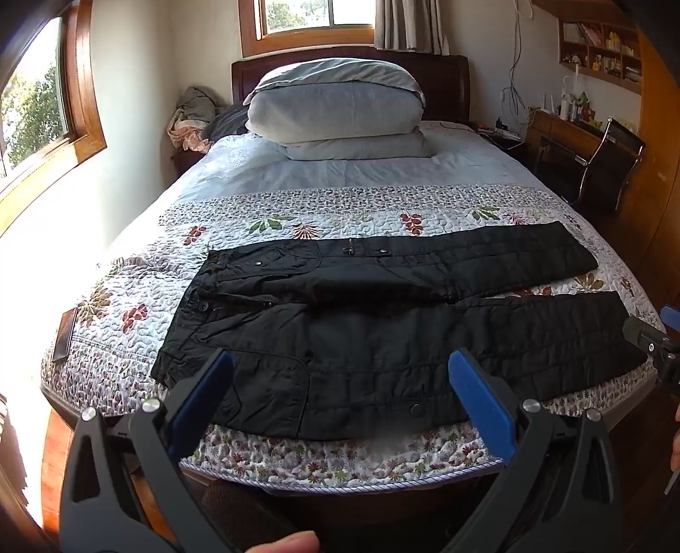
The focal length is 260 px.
For this photo, is the point at [318, 382] or the point at [211, 284] closer to the camera?
Between the point at [318, 382] and the point at [211, 284], the lens is nearest to the point at [318, 382].

Which has more distance from the camera: the bed near [340, 175] or the point at [129, 274]?
Between the point at [129, 274] and the bed near [340, 175], the greater distance from the camera belongs to the bed near [340, 175].

Can you tell me whether the point at [438, 482] or the point at [252, 147] is closer to the camera?
Comparing how far the point at [438, 482] and the point at [252, 147] are from the camera, the nearer is the point at [438, 482].

What's the distance to the point at [301, 474] from the camera position (inches)?
The depth at the point at [301, 474] is 10.2 inches.

please estimate depth for the point at [148, 265]
In inches, please.
From the viewpoint of this photo, the point at [148, 265] is 21.1 inches away.

